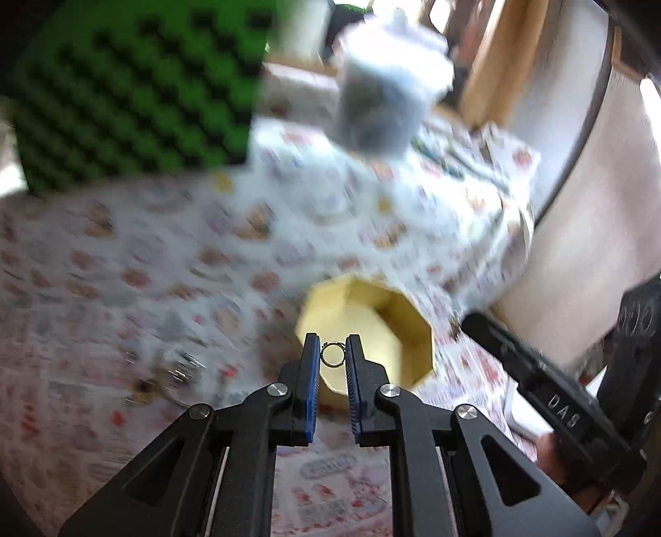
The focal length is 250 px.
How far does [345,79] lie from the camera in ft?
0.510

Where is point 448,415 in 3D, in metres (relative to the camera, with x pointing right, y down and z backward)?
(0.040, 0.047, -0.068)

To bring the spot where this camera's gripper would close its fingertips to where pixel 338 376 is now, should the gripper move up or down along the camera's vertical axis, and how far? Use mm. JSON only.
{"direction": "down", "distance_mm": 53}

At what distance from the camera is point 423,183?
20.0cm

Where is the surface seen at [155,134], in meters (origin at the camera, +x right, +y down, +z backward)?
(-0.089, -0.073, -0.093)

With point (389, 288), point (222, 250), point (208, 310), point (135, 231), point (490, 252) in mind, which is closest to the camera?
point (135, 231)

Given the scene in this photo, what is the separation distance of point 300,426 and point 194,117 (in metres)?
0.140

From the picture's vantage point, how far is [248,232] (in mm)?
191

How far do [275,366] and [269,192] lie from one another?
0.459 ft

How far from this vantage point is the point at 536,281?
0.983ft

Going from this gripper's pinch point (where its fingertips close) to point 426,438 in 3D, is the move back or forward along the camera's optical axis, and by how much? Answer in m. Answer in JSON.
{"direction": "back", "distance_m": 0.076}

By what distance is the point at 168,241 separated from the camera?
0.567 ft

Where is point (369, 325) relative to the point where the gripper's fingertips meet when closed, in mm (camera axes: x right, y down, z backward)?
(42, 17, -125)

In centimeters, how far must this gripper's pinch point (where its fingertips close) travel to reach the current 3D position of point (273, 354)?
9.8

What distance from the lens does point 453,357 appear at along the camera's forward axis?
0.253m

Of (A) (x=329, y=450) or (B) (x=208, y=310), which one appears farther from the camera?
(B) (x=208, y=310)

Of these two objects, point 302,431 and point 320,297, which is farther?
point 320,297

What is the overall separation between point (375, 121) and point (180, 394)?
0.861 feet

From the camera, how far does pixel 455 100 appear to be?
1.027ft

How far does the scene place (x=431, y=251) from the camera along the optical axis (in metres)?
0.279

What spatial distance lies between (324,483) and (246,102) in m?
0.247

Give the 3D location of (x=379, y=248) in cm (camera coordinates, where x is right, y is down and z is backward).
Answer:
(5.2, -2.8, -25.6)

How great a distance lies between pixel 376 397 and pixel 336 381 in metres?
0.138

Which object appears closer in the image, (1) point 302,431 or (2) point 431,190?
(1) point 302,431

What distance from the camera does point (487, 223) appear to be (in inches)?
10.65

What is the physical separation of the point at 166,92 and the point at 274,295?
8.05 inches

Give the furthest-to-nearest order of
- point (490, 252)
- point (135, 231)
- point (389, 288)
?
point (490, 252), point (389, 288), point (135, 231)
